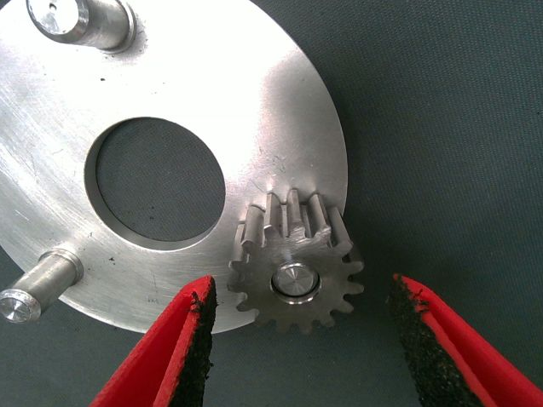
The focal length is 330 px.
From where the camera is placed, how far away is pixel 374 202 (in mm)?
124

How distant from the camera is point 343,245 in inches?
3.51

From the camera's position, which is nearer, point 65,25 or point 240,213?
point 65,25

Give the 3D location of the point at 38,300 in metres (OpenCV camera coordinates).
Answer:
(-0.076, 0.032, 0.107)

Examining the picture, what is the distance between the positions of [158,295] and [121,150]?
0.059 m

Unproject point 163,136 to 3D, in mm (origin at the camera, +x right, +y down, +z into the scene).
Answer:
(-38, -23, 115)

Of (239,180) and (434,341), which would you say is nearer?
(434,341)

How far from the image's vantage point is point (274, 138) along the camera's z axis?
10.9cm

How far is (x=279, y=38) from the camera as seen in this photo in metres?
0.098

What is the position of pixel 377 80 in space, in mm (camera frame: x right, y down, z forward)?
(35, -40, 107)

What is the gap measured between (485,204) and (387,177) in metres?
0.041

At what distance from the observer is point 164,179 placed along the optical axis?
122 millimetres

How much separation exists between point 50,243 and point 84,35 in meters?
0.082

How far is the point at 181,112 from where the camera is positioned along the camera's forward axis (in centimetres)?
10.7

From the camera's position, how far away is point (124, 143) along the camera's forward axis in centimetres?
11.6

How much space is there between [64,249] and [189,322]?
0.266 ft

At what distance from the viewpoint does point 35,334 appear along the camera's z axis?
153 mm

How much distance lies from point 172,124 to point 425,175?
0.092 m

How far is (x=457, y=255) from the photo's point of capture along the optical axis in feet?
0.435

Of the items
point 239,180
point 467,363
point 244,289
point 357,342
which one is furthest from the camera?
point 357,342

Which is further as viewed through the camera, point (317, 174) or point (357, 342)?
point (357, 342)

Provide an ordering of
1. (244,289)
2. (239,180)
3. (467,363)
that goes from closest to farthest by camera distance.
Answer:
(467,363) → (244,289) → (239,180)

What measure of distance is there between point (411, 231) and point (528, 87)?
0.062m
